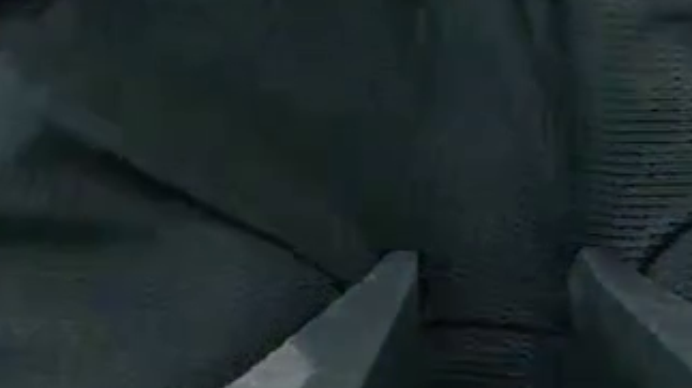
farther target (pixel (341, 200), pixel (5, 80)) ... pixel (5, 80)
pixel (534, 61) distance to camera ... 112 millimeters
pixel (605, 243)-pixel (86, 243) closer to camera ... pixel (605, 243)
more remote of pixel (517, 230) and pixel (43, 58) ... pixel (43, 58)
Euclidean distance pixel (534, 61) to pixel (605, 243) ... 33 millimeters
